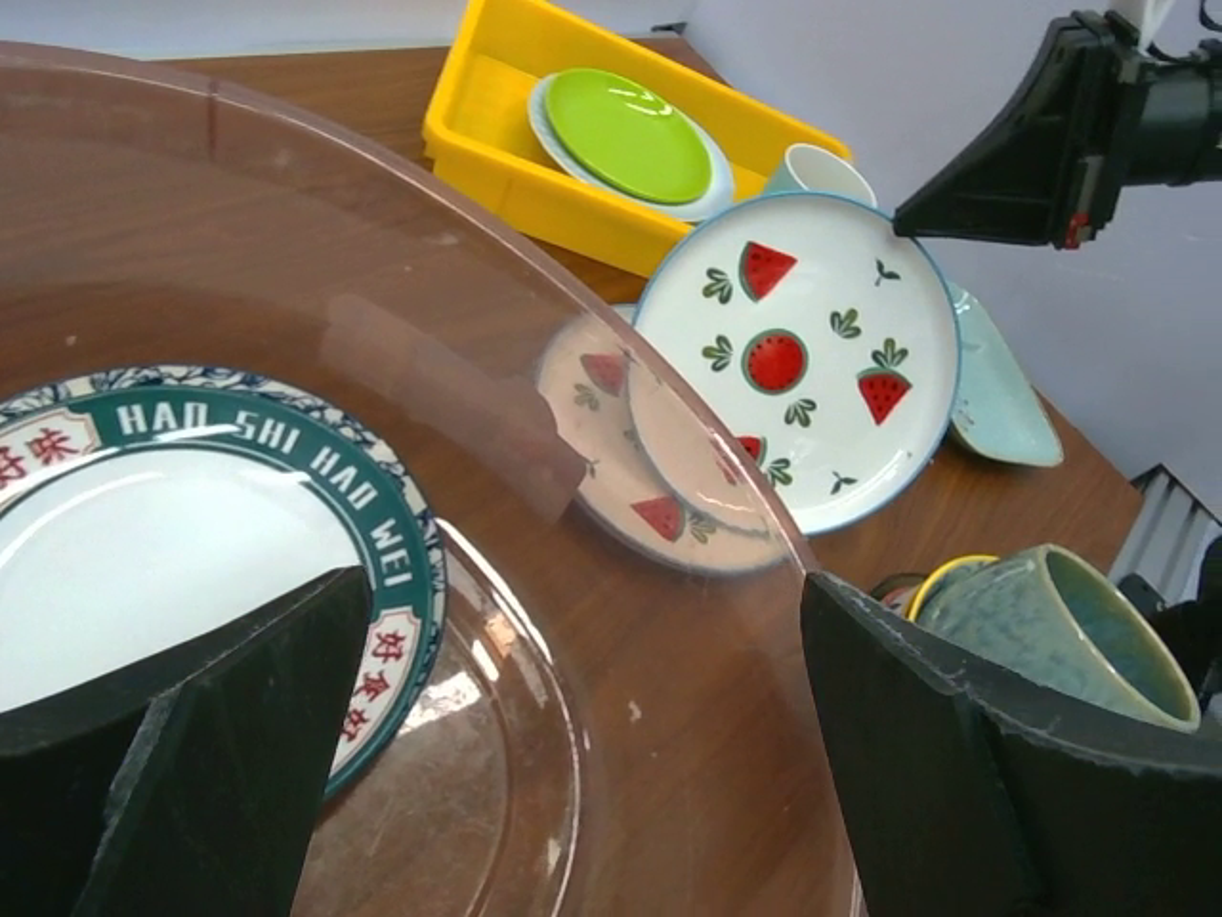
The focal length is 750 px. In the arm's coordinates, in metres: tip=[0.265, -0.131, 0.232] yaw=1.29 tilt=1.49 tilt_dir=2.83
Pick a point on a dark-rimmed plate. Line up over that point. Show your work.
Dark-rimmed plate: pixel (191, 554)
Going straight down, the gripper lands at: (406, 813)
Error right in the picture: about -0.107 m
Error up in the picture: about 0.084 m
Picture right, in the arm's axes = (cos(yaw), sin(yaw)) = (cos(1.29), sin(1.29)) = (0.277, 0.961)
Picture up, in the arm's axes = (-sin(yaw), cos(yaw)) = (-0.961, 0.277)
Move = error right * picture right + error up * picture up = -0.107 * (0.277, 0.961) + 0.084 * (-0.961, 0.277) = (-0.110, -0.080) m
Target = tip + move = (0.265, -0.131) + (-0.110, -0.080) = (0.155, -0.211) m
Length of the move = sqrt((-0.110)^2 + (-0.080)^2) = 0.136 m
Lined up before the move (within 0.02 m)? 0.136 >= 0.02, so no
